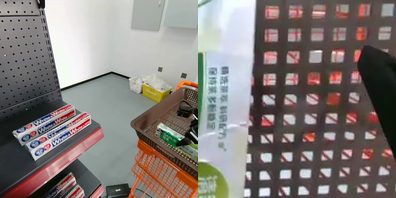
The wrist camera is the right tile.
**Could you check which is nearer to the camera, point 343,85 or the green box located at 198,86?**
the green box located at 198,86

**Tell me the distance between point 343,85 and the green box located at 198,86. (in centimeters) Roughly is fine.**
9 centimeters

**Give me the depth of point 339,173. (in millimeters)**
209 millimeters

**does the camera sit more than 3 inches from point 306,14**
yes

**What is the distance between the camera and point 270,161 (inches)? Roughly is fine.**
8 inches

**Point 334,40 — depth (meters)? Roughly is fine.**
0.18 meters

